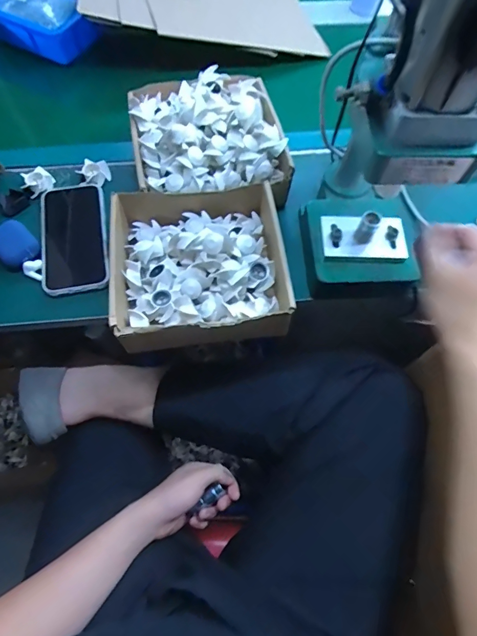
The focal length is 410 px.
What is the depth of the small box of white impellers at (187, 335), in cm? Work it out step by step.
Edges: (109, 268), (289, 268)
True size: about 21.5 cm
Size in pixels = 289 - 109 = 180 px
Distance from the camera = focal length * true size / size in pixels = 410 * 21.5 / 180 = 49.0 cm
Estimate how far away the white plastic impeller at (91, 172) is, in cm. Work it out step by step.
Edges: (76, 172), (111, 173)
True size: about 4.9 cm
Size in pixels = sqrt((111 - 76)^2 + (173 - 172)^2) = 35 px
Distance from the camera = focal length * true size / size in pixels = 410 * 4.9 / 35 = 57.4 cm
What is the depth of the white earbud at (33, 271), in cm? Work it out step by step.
Edges: (38, 259), (38, 281)
True size: about 2.8 cm
Size in pixels = 281 - 259 = 22 px
Distance from the camera = focal length * true size / size in pixels = 410 * 2.8 / 22 = 52.2 cm
